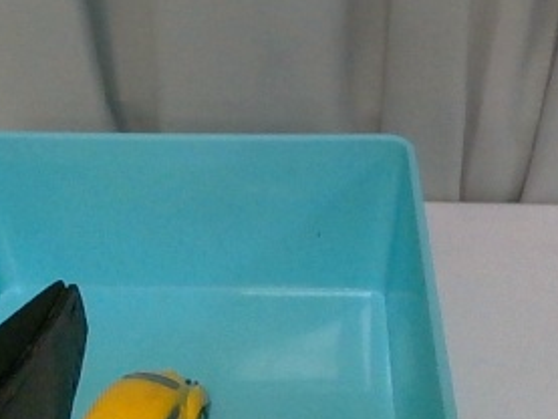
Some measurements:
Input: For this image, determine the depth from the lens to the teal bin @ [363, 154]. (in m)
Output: Roughly 0.417m from the viewpoint.
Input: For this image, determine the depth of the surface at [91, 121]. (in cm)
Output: Maybe 50.2cm.
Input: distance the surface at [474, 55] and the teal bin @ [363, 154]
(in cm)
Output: I'd say 10.0cm.
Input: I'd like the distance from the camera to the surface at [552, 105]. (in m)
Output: Approximately 0.477m.
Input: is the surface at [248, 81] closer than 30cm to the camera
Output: No.
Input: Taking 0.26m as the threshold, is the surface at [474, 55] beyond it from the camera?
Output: Yes.
